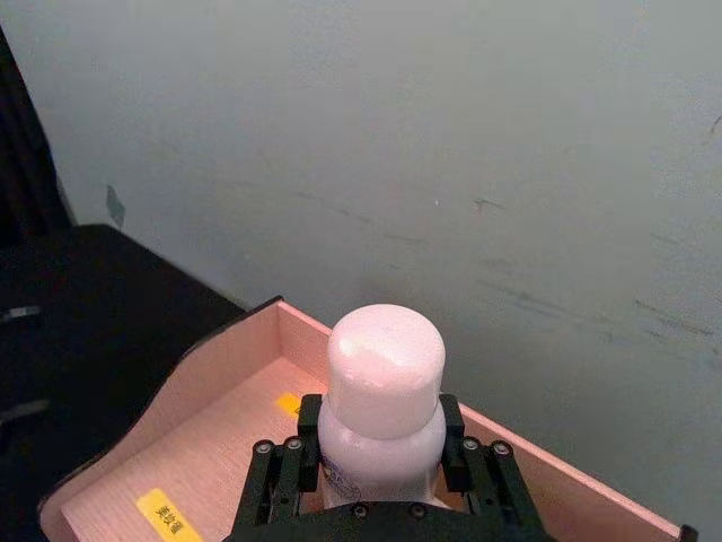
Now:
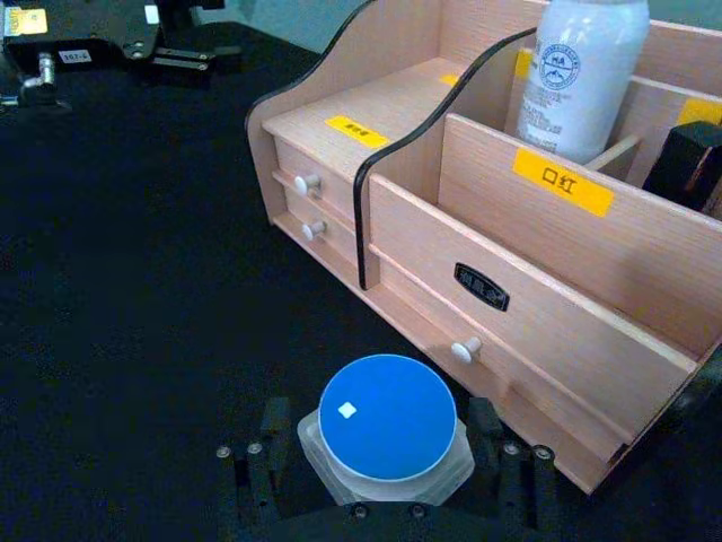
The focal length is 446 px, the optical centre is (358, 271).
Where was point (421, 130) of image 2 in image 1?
out of view
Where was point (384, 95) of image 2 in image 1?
[213, 438]
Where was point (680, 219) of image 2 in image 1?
out of view
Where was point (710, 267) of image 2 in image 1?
out of view
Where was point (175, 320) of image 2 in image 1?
out of view
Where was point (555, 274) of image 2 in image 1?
out of view
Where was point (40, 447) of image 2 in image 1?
out of view
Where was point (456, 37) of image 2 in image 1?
[294, 347]
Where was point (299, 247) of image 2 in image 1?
out of view
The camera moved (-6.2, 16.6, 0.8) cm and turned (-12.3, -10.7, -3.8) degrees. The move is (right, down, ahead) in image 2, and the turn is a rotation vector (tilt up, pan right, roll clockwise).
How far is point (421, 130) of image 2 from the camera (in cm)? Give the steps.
In image 1: out of view, so can't triangulate
Depth ≈ 24.1 cm
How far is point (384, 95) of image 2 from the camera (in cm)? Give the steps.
In image 1: (213, 438)
Lens distortion: small
With the camera's turn undone = (213, 438) rotated by (12.3, 10.7, 3.8) degrees = (299, 325)
Shift in y = 325 − 95 = 230 px
Pixels from centre = 325 − 271 = 54 px
Depth = (focal length × move down − pixels from centre × move ahead) ÷ shift = (446 × 16.6 − 54 × 0.8) ÷ 230 = (7403.6 − 43.2) ÷ 230 = 7360.4 ÷ 230 = 32.0 cm
